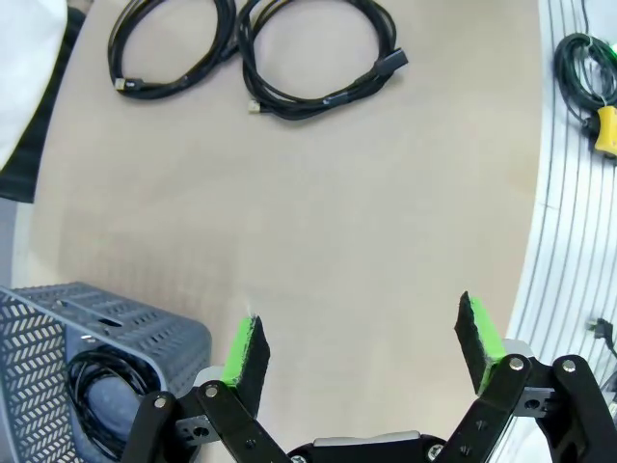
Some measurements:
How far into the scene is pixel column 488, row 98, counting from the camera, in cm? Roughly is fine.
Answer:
32 cm.
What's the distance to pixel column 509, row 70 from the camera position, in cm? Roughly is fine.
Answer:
31 cm.
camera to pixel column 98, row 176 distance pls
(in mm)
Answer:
354 mm.
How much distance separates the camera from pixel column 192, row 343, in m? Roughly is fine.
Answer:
0.30 m.
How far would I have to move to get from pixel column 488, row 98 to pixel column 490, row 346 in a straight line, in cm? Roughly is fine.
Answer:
31 cm.
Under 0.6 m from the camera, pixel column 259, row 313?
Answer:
Yes.
